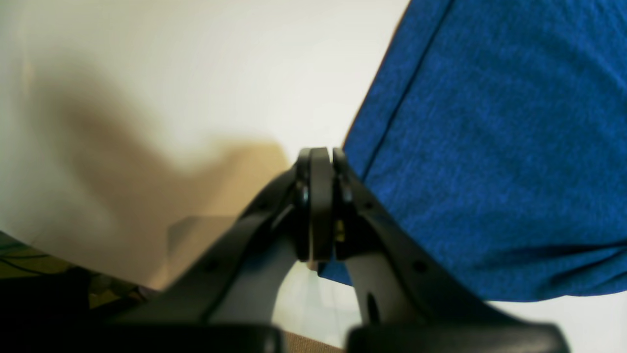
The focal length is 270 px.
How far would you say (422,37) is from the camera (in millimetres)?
142

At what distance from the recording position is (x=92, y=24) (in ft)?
0.526

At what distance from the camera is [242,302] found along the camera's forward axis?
0.212 ft

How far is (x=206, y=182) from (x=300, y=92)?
0.240ft

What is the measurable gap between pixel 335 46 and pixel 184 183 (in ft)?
0.373

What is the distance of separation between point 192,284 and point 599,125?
20.2 centimetres

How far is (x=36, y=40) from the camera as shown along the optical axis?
0.165 m

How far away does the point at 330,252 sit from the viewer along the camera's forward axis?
10.3 cm

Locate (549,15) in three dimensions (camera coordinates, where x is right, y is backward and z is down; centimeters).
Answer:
(12.2, -13.7, -8.6)

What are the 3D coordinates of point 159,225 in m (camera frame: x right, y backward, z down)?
(-0.092, -0.154, 0.027)

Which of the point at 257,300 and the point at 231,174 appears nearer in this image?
the point at 257,300

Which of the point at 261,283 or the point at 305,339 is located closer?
the point at 261,283

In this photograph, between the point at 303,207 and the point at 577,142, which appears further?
the point at 577,142

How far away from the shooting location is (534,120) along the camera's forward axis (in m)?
0.141

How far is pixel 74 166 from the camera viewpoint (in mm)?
160

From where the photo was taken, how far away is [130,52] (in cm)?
15.7

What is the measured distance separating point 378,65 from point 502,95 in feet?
0.223

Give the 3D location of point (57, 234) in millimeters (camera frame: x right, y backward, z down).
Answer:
(-160, -161, 34)

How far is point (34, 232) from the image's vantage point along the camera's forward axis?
0.163m

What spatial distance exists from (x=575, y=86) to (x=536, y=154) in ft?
0.136

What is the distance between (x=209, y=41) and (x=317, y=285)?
15.1 centimetres
